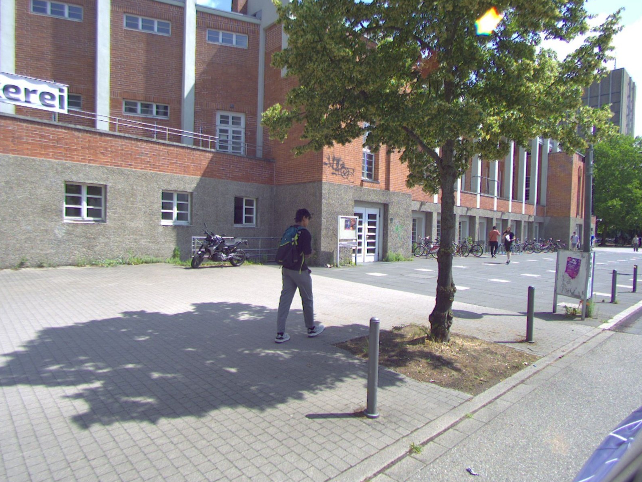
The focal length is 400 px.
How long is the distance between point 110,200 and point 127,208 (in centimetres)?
57

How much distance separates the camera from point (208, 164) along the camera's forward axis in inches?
580

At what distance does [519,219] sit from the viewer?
116 feet

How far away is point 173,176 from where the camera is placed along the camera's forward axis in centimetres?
1378

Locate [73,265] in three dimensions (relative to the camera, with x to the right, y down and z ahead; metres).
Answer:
(-7.40, 0.72, 11.57)

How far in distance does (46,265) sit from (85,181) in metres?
2.64

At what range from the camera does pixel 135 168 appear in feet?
42.2

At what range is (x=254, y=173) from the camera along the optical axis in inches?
638

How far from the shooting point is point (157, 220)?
13.4 meters

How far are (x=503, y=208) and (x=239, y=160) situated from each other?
2360 cm

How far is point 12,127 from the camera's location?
34.4 ft

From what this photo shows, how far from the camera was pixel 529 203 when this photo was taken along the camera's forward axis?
117 ft

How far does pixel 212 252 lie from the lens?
12.6m

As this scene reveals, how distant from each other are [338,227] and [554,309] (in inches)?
304

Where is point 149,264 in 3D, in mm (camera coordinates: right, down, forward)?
(-5614, 738, 12827)

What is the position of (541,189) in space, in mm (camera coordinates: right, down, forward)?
(21246, -4755, 39653)

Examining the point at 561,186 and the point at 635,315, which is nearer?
the point at 635,315

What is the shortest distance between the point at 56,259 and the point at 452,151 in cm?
1138

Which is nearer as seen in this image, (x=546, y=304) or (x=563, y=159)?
(x=546, y=304)

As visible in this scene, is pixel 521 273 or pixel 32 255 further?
pixel 521 273

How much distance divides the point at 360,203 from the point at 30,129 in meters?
11.6

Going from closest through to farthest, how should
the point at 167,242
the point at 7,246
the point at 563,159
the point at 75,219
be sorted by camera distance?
the point at 7,246 < the point at 75,219 < the point at 167,242 < the point at 563,159

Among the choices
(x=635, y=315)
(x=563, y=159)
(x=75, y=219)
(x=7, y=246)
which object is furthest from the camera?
(x=563, y=159)
